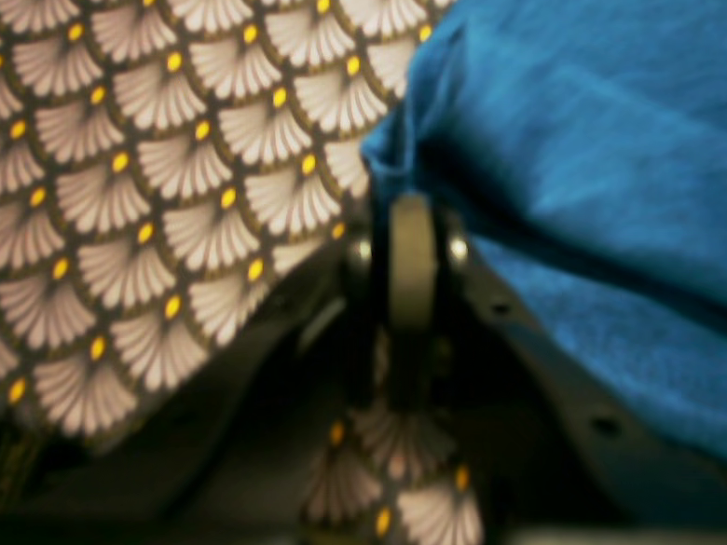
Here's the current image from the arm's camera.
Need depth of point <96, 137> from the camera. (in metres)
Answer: 0.177 metres
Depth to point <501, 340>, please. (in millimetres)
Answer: 76 millimetres
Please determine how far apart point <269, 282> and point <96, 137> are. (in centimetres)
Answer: 8.0 centimetres
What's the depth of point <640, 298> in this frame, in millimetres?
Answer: 144 millimetres
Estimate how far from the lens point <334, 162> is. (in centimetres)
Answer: 17.2 centimetres
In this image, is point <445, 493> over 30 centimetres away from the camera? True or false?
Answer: false
